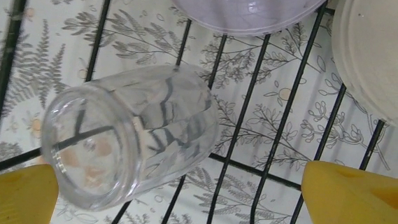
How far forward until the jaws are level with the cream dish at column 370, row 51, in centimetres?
Something like 4.7 centimetres.
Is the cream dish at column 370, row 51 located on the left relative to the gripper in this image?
No.
